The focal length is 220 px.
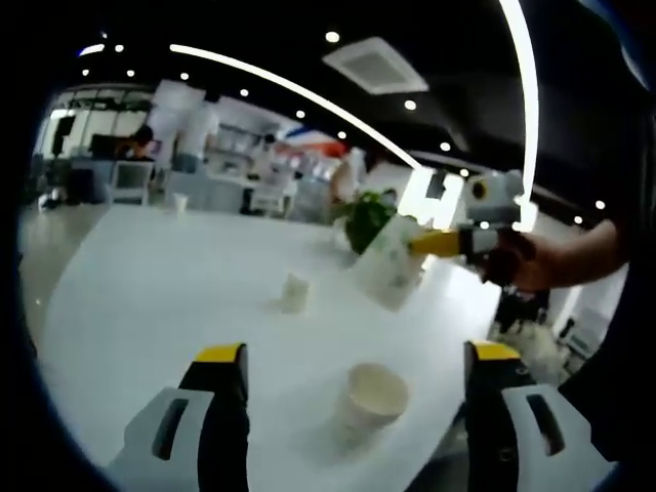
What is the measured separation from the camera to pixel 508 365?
0.206 ft

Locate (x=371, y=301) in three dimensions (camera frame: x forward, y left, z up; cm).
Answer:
(62.1, -5.9, -14.3)

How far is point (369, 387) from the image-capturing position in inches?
7.95

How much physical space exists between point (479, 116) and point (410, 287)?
11.673 feet

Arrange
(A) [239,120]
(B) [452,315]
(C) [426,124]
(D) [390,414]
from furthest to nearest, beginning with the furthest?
(A) [239,120] → (C) [426,124] → (B) [452,315] → (D) [390,414]

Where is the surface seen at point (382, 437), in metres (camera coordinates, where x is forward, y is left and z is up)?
(0.216, -0.043, -0.252)

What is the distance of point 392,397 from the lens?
192 millimetres

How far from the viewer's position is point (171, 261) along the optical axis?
1.356 feet

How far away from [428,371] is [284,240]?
74.7 cm

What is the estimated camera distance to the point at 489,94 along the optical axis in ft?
5.906

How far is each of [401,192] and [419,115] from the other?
261.7cm

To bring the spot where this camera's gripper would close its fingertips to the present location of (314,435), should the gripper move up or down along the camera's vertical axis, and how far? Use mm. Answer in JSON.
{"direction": "down", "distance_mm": 177}

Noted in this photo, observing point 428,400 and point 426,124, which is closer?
point 428,400

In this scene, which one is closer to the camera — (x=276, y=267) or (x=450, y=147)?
(x=276, y=267)

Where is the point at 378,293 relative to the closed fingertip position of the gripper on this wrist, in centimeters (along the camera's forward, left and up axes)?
(7.4, -2.8, 1.2)

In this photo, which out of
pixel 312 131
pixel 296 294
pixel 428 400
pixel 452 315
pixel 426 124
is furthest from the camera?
pixel 312 131

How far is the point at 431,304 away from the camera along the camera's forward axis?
2.444 feet

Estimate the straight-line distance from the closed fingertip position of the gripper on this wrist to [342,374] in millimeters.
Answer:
249

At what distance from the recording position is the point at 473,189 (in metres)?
0.249

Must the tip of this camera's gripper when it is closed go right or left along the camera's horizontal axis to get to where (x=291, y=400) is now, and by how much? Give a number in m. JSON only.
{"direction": "left", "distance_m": 0.079}

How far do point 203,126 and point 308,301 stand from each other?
2.241 m

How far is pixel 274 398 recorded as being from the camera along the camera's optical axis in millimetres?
232

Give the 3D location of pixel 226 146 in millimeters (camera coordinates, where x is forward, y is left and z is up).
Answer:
(3845, 2781, 2358)

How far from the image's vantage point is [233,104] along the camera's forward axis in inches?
137.36

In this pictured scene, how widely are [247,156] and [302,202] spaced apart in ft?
8.747

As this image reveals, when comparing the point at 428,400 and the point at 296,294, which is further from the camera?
the point at 296,294

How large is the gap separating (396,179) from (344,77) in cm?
345.3
